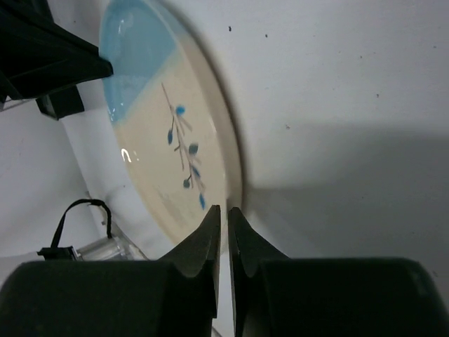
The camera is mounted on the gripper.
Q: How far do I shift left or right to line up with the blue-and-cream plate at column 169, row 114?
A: 1.5 inches to the left
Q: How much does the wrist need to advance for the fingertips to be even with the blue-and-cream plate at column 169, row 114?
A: roughly 3.1 inches
